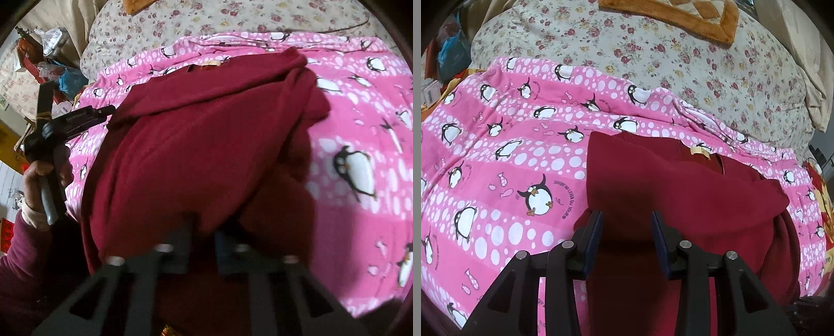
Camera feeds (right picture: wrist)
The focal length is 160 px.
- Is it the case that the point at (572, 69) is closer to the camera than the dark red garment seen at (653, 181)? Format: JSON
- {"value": false}
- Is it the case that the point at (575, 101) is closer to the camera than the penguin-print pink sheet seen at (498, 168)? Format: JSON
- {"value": false}
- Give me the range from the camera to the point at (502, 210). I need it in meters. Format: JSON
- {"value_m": 0.139}
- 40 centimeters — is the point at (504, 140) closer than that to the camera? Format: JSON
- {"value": true}
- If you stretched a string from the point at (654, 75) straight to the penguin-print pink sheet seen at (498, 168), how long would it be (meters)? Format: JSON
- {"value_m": 0.377}
